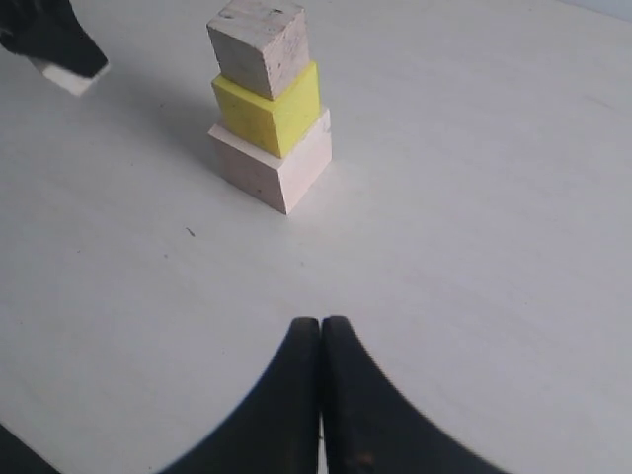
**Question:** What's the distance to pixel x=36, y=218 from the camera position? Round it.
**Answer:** 0.51 meters.

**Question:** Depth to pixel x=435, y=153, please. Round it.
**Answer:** 0.51 meters.

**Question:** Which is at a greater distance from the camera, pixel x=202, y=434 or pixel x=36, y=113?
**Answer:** Pixel x=36, y=113.

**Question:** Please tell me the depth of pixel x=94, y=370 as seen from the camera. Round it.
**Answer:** 0.42 meters.

